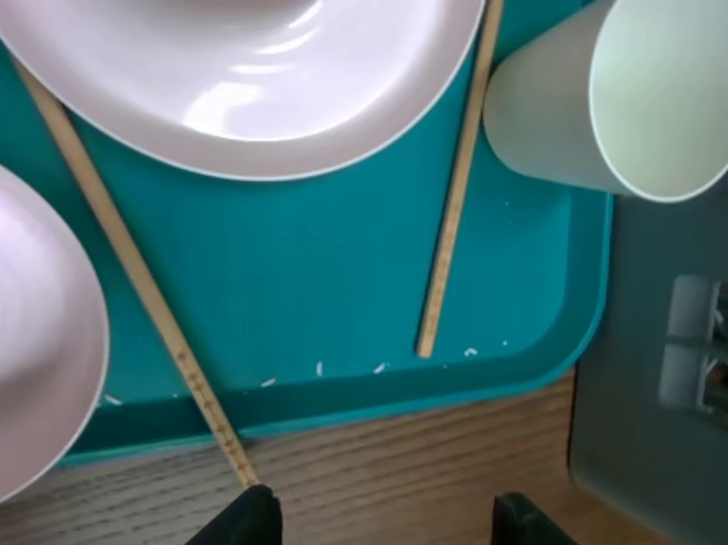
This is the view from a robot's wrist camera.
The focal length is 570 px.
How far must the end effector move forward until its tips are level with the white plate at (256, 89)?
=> About 161 mm along the axis.
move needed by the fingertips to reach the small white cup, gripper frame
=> To get to the small white cup: 91 mm to the right, 49 mm up and 162 mm forward.
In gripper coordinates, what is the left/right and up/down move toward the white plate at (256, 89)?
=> The in-plane displacement from the gripper axis to the white plate at (256, 89) amounts to 50 mm to the left and 55 mm up.
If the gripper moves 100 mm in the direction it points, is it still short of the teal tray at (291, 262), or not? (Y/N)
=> Y
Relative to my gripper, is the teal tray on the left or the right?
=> left
